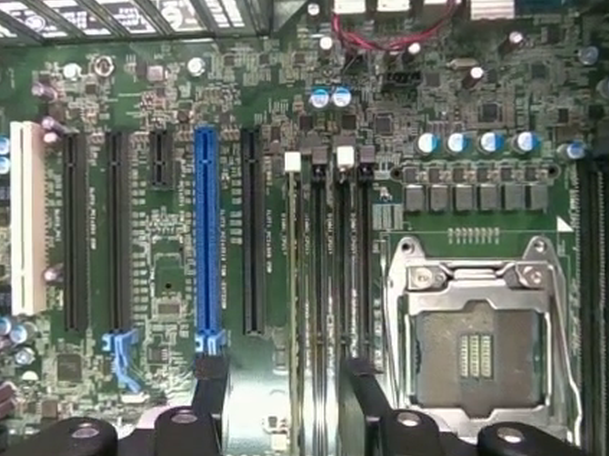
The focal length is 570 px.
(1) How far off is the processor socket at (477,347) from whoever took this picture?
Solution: 0.253 m
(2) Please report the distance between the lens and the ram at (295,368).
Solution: 0.255 m
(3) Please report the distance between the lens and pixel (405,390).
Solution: 0.253 m
